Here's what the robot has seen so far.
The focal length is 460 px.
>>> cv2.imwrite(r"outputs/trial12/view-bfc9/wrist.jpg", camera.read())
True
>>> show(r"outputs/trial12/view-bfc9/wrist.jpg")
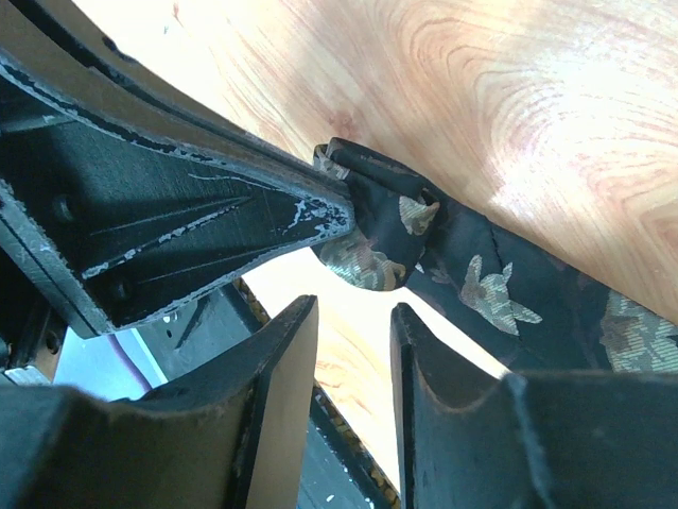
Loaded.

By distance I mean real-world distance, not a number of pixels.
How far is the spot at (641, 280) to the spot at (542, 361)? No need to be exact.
0.04 meters

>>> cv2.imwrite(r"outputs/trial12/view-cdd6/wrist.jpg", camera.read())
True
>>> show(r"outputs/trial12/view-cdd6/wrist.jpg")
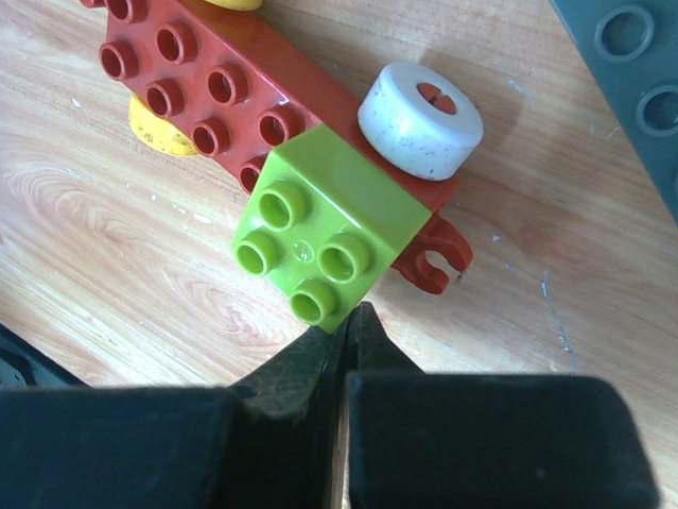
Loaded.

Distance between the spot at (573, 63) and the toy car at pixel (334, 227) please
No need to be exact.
0.06 meters

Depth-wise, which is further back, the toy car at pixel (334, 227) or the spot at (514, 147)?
The spot at (514, 147)

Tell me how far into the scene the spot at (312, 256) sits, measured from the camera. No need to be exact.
0.09 meters

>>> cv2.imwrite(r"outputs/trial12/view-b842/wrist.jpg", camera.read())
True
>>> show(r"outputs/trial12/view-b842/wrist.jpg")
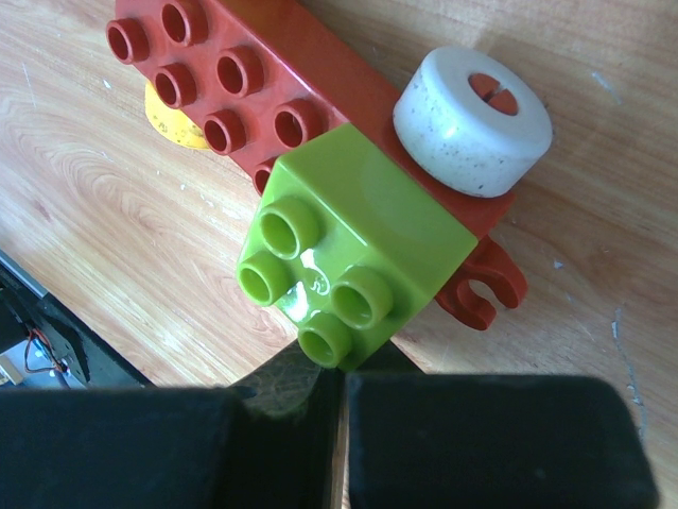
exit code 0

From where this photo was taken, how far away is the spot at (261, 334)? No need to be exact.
0.20 meters

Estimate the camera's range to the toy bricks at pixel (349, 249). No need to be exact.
0.07 meters

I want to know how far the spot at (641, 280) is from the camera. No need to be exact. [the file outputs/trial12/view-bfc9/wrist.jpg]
0.13 meters

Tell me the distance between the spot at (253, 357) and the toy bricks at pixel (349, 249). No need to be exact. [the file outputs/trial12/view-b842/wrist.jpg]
0.16 meters

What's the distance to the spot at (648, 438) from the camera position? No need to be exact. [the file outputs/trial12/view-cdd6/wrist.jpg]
0.13 meters

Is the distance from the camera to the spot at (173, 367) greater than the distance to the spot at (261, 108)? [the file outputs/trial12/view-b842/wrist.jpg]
Yes

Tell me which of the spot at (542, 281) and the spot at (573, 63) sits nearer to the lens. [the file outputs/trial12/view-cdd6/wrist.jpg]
The spot at (573, 63)

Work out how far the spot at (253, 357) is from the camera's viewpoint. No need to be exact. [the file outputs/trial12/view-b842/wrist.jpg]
0.22 meters

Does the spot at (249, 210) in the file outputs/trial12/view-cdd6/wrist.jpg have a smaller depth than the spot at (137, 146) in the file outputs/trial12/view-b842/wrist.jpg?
Yes

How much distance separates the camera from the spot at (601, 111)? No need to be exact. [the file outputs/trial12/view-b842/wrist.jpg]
0.08 meters

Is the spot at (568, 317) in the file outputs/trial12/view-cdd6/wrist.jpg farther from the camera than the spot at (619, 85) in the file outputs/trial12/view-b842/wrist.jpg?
Yes

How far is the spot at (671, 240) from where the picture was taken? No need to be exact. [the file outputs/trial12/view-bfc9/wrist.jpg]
0.12 meters

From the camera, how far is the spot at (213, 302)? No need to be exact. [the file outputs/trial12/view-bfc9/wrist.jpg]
0.29 meters

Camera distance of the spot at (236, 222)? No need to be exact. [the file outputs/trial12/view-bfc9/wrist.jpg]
0.14 meters

